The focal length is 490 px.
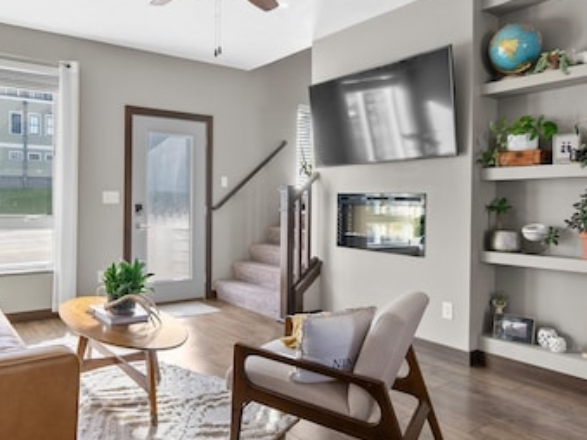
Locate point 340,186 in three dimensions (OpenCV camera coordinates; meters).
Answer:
(0.41, -0.32, 4.78)

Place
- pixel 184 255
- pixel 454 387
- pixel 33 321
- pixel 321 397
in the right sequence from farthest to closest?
pixel 184 255 → pixel 33 321 → pixel 454 387 → pixel 321 397

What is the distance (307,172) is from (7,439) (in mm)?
5295

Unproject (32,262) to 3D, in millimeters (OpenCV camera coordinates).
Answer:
(-2520, 411, 4431)

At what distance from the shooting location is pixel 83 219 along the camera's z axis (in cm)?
467

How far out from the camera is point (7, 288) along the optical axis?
4222 millimetres

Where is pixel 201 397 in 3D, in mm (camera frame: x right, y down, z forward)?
(-558, 1053, 2914)

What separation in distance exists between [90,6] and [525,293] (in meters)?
3.98

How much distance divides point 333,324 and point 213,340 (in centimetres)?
229

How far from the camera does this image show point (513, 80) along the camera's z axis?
3604mm

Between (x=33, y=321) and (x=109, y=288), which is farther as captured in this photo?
(x=33, y=321)

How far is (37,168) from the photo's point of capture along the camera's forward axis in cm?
438

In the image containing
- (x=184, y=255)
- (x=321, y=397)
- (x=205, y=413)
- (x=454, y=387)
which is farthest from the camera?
(x=184, y=255)

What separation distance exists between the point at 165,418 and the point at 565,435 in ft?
6.77

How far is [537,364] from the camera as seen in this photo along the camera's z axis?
360 cm

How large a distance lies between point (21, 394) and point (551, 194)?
11.6ft

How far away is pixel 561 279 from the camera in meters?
3.70

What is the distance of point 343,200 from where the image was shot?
476cm

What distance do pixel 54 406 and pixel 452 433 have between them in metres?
2.05

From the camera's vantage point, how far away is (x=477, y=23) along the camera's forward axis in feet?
12.3

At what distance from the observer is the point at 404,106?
4.04m

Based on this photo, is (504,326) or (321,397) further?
(504,326)

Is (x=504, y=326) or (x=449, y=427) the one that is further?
(x=504, y=326)
